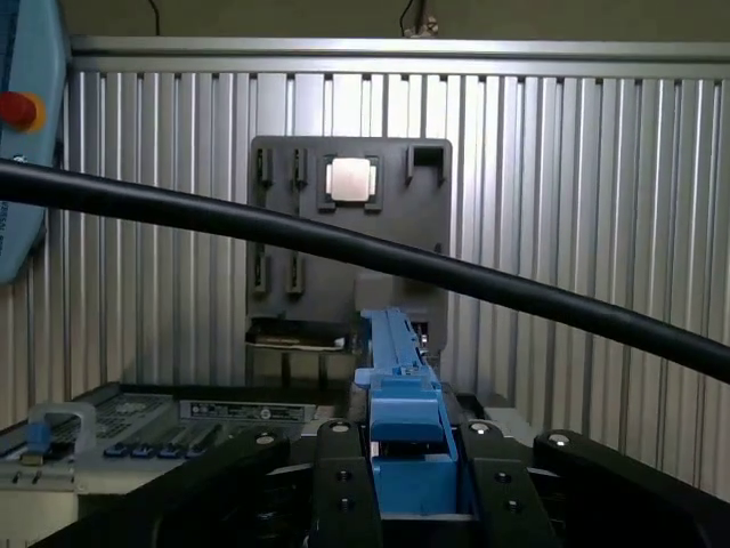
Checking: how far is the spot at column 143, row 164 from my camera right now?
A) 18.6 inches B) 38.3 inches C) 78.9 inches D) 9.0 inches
A
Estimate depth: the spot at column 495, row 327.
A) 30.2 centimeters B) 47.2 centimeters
B
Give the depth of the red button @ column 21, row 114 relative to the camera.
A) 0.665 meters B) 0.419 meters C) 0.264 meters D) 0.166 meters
B
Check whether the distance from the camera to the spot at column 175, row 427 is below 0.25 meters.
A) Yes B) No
B
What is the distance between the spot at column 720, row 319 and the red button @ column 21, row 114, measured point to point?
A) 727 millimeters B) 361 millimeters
A
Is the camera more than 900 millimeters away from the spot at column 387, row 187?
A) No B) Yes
A
